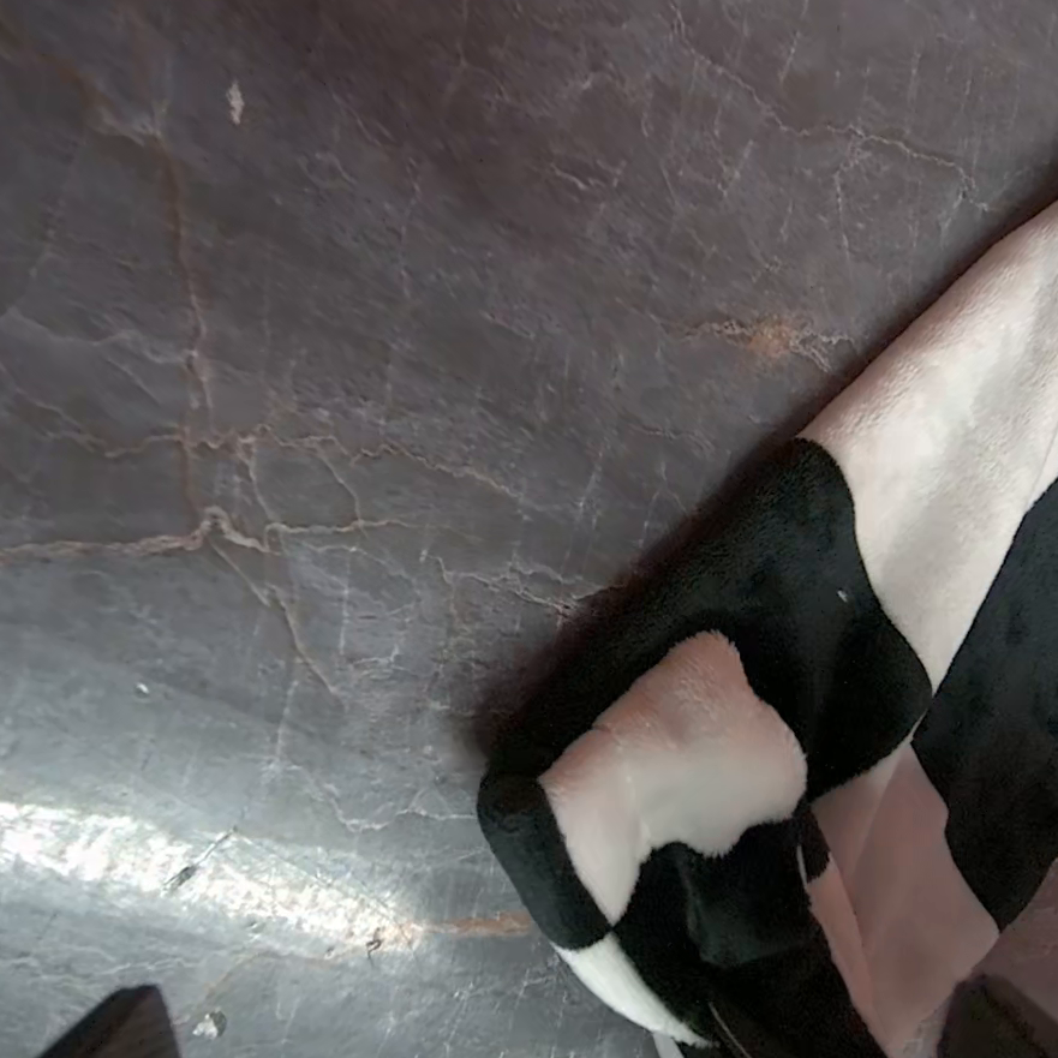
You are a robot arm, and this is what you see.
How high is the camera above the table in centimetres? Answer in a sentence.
It's 17.0 cm up.
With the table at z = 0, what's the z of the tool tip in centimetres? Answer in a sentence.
The tips are 10.3 cm up.
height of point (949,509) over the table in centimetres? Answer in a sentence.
It's 1.7 cm up.
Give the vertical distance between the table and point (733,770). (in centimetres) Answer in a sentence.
It's 3.3 cm up.
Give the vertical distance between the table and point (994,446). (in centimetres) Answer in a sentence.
Its height is 1.8 cm.
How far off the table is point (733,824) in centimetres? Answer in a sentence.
Its height is 3.3 cm.
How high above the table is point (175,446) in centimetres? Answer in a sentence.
It's 0.0 cm up.
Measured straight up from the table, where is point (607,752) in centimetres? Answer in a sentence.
Its height is 2.5 cm.
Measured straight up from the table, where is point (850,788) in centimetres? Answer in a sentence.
Its height is 1.7 cm.
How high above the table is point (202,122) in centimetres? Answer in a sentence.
It's 0.0 cm up.
